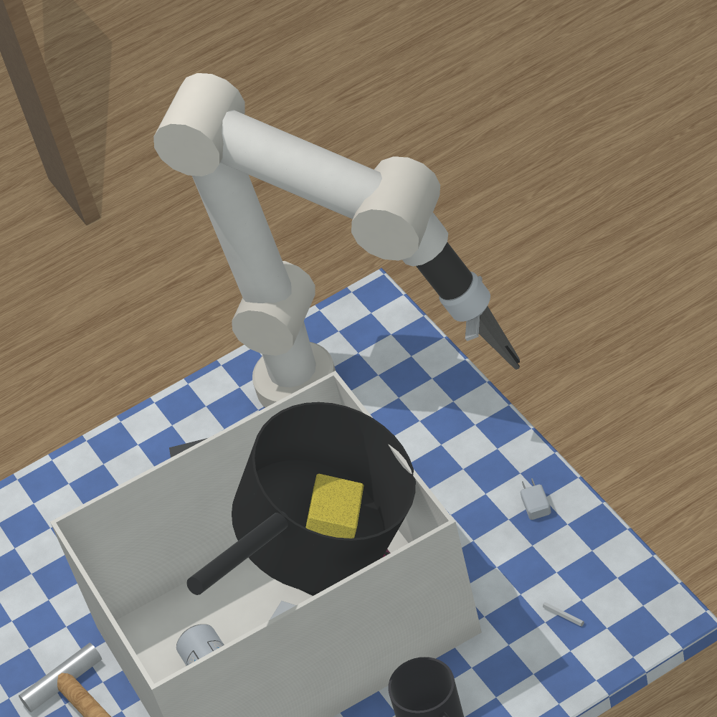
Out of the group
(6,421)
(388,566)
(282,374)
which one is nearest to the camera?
(388,566)

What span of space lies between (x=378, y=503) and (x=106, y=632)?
0.369 m

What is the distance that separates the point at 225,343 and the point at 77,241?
1.556ft

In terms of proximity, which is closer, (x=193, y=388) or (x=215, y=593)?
(x=215, y=593)

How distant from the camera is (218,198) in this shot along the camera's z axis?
281.4 cm

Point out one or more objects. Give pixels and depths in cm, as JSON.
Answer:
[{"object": "hammer", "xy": [67, 685], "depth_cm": 279.6}, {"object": "plug", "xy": [535, 501], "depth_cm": 286.7}]

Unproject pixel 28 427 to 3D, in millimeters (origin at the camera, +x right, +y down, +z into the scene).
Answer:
(-629, 132, 4277)

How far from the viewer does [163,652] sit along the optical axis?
283.2cm

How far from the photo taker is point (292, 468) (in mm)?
2768

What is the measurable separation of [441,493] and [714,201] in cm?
161.6

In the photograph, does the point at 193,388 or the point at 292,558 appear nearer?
the point at 292,558

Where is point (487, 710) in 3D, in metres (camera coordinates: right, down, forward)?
(0.154, 0.422, 2.689)

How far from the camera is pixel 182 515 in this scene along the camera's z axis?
2824 mm

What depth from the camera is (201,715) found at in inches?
102.19

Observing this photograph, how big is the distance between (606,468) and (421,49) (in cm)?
126.5

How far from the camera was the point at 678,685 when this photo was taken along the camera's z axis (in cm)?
362.3

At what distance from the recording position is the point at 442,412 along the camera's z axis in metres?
3.026

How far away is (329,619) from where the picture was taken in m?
2.606
